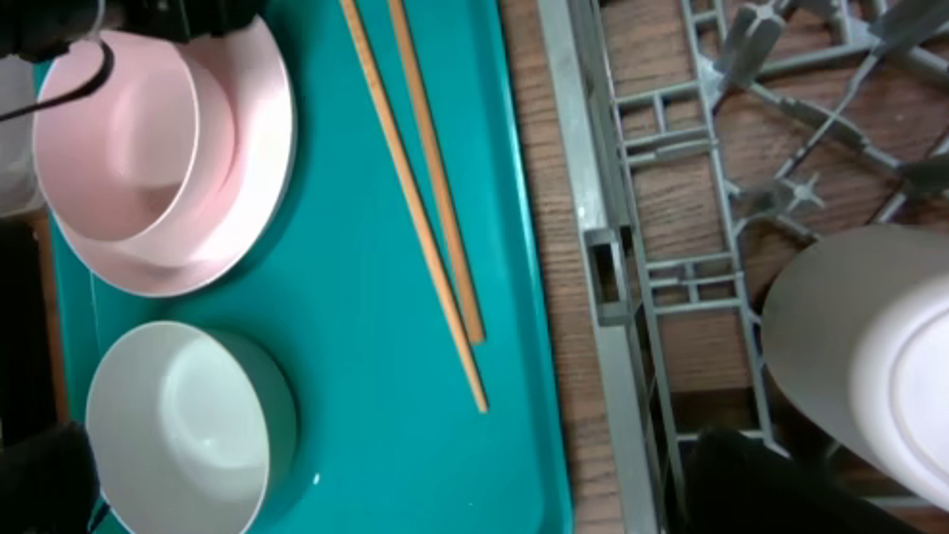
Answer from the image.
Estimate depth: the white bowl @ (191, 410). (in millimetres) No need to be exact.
367
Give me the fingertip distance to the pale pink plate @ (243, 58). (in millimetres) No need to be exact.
282
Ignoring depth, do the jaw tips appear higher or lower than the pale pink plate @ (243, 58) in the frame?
lower
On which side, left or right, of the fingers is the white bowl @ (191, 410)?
left
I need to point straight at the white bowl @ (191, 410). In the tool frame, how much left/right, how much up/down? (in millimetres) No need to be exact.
left: 118, then down: 179
